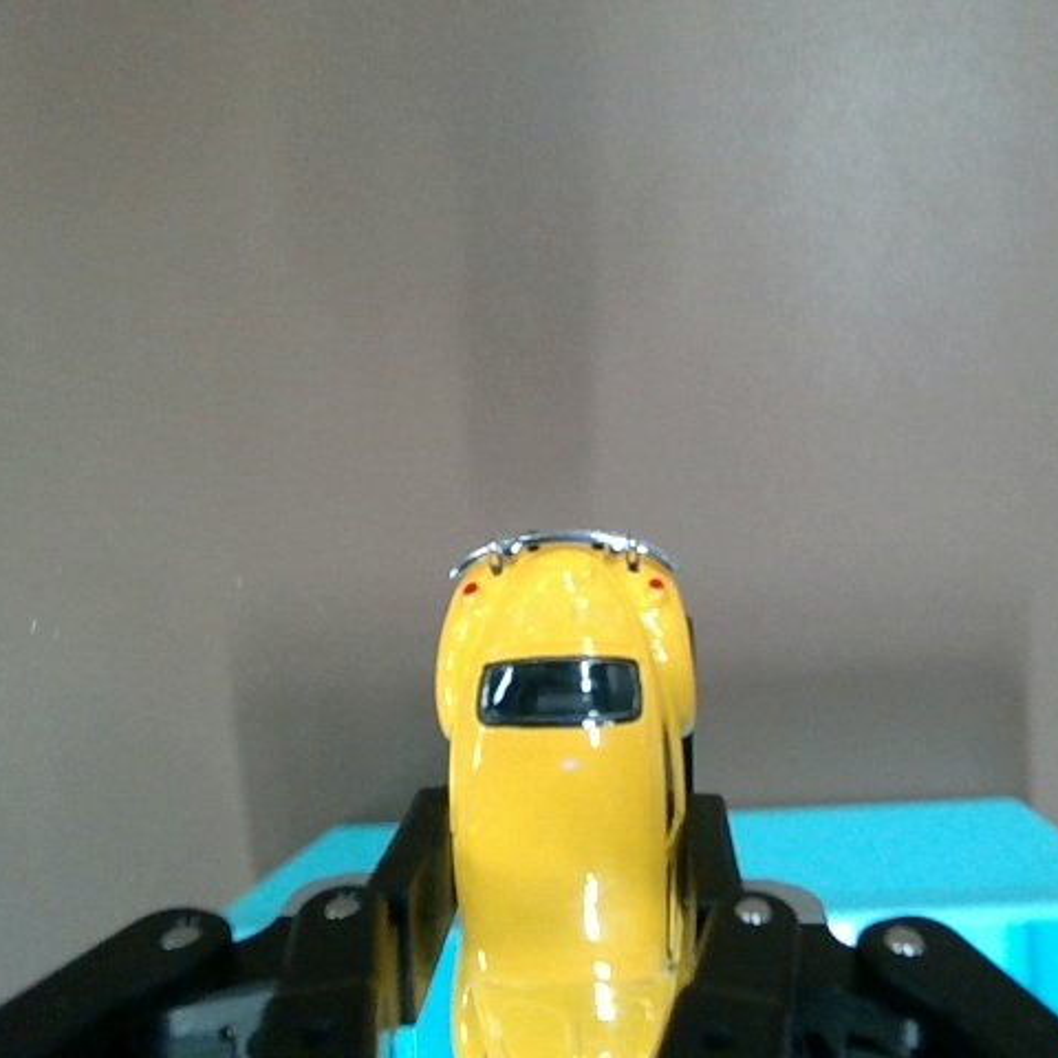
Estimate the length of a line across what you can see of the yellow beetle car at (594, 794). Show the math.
Actual size ≈ 4.2 cm
Endpoints: (450, 794), (686, 794)
Apparent size = 686 − 450 = 236 px
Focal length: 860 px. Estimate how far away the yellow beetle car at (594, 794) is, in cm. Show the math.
Depth = focal length × actual size / apparent size = 860 × 4.2 / 236 = 15.3 cm
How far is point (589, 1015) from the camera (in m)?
0.143
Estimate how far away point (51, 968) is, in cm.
38.2
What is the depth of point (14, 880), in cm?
37.8
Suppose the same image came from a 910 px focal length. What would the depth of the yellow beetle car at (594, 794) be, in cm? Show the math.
Depth = focal length × actual size / apparent size = 910 × 4.2 / 236 = 16.2 cm
